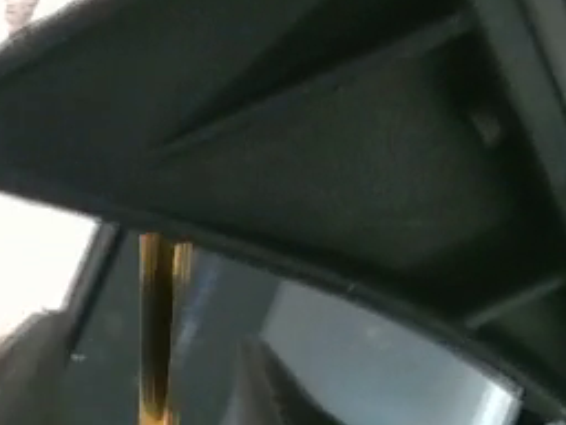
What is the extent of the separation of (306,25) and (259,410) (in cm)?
4.9

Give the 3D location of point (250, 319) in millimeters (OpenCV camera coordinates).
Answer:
(-18, 57, 460)

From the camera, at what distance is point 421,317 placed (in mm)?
121

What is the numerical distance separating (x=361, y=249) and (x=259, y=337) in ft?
1.168

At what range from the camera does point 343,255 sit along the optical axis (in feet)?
0.408

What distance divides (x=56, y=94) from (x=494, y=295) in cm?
6.6

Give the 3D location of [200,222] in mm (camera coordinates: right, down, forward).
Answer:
(-12, 1, 123)

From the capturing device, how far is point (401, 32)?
0.111 m

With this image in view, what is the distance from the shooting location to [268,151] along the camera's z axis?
4.68 inches

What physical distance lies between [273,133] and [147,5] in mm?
24

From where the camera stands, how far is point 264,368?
12.4cm

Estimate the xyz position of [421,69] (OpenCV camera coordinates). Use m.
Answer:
(0.017, -0.018, 0.113)

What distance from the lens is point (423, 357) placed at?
65.6 centimetres

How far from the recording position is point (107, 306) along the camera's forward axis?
0.373 metres

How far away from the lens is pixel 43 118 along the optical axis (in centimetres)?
11.9

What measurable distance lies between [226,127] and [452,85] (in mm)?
30

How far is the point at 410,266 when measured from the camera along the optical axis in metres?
0.124

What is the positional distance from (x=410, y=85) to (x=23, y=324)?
26.0 cm
